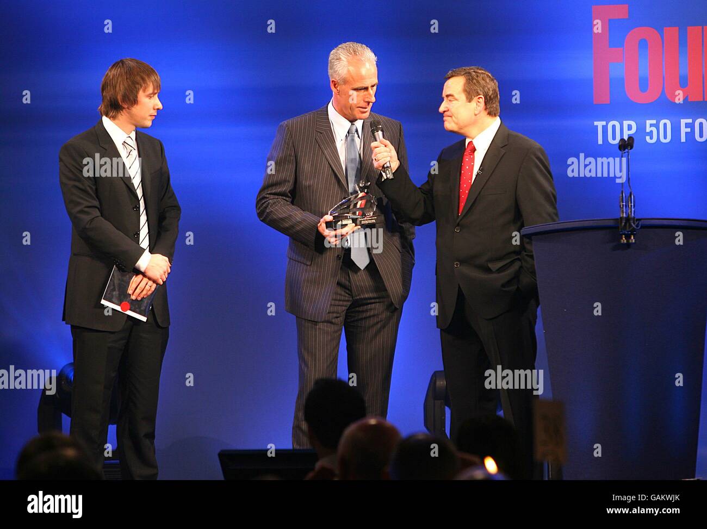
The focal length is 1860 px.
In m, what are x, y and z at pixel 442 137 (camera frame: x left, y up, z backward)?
(-0.50, 0.71, -10.48)

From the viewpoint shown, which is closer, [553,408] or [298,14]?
[553,408]

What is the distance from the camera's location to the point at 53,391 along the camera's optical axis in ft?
29.8

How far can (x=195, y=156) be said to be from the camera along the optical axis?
1053cm

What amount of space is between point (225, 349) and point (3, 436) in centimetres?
133

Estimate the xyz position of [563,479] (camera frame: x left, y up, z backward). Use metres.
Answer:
(-0.75, -0.77, -6.62)

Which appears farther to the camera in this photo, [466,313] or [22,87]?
[22,87]

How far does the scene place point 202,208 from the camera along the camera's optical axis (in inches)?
416

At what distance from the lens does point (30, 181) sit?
10484 mm

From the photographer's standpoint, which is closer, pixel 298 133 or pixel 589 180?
pixel 298 133

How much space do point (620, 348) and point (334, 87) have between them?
8.19 ft

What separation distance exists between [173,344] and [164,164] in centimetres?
215

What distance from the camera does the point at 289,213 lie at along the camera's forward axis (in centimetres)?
820

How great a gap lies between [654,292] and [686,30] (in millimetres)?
3386

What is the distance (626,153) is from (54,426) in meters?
3.32

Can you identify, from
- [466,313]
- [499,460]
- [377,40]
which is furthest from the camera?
[377,40]

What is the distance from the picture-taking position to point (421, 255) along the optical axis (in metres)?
10.6

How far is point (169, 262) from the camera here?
8.34 meters

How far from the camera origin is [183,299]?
417 inches

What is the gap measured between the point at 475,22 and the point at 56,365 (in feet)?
9.83

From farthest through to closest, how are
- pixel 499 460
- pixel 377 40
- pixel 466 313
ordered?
pixel 377 40 > pixel 466 313 > pixel 499 460

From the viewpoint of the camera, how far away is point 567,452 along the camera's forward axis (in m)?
6.71

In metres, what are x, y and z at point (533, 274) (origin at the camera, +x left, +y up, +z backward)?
(-0.76, -0.04, -7.80)
